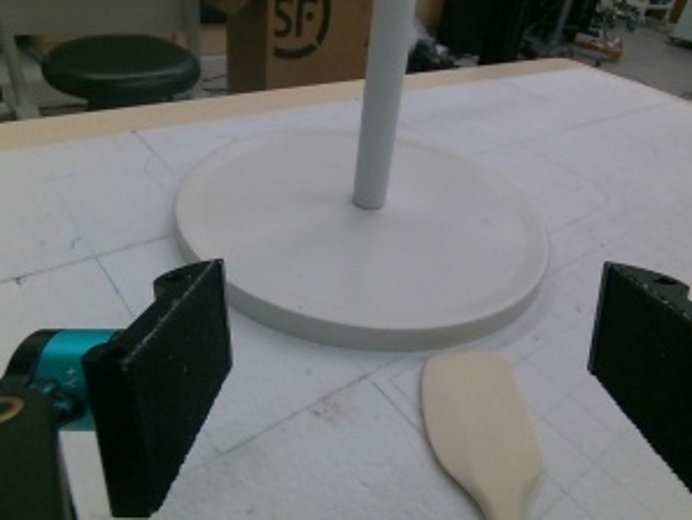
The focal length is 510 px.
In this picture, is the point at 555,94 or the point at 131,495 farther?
the point at 555,94

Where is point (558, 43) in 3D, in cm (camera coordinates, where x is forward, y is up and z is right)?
(348.9, 151.4, 148.2)

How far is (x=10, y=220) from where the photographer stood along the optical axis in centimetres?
26.4

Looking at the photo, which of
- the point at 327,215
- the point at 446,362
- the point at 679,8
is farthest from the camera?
the point at 679,8

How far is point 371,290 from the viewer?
0.234 meters

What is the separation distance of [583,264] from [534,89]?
362mm

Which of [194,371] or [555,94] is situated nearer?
[194,371]

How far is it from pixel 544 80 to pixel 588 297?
450 millimetres

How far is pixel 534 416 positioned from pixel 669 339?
5.14 inches

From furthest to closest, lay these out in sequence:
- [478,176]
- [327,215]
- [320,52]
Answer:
1. [320,52]
2. [478,176]
3. [327,215]

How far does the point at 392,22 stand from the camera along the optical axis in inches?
9.19

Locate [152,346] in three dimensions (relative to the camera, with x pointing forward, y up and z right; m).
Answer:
(0.071, -0.012, -0.027)

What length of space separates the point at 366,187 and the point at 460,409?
0.448 feet

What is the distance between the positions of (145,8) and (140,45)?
710mm

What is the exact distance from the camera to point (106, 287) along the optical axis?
23.0 cm

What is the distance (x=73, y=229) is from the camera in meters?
0.263

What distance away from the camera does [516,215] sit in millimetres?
306

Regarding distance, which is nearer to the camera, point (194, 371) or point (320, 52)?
point (194, 371)

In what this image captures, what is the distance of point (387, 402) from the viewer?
7.70 inches

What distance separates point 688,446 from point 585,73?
2.383 ft

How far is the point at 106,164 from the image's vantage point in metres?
0.321

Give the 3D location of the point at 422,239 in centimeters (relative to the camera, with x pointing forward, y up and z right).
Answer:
(27.3, 1.1, 4.2)

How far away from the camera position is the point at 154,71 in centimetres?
105.5
